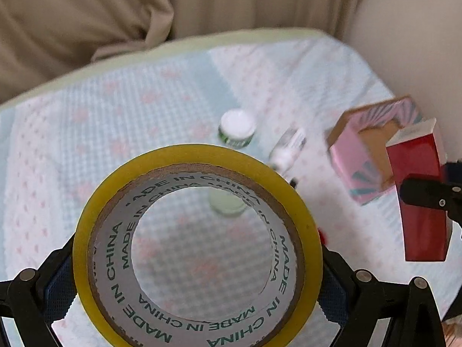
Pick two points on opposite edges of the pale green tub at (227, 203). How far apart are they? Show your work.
Real size ≈ 7.0 cm
Edges: (208, 195), (242, 212)
Size in the image = sqrt((242 - 208)^2 + (212 - 195)^2) = 38 px
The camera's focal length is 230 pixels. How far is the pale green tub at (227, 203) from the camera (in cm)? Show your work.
Depth = focal length * real size / size in the image = 230 * 7.0 / 38 = 42.4 cm
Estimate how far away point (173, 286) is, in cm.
34.7
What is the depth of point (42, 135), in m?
0.504
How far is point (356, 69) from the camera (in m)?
0.644
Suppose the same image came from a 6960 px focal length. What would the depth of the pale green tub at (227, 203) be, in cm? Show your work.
Depth = focal length * real size / size in the image = 6960 * 7.0 / 38 = 1282.1 cm
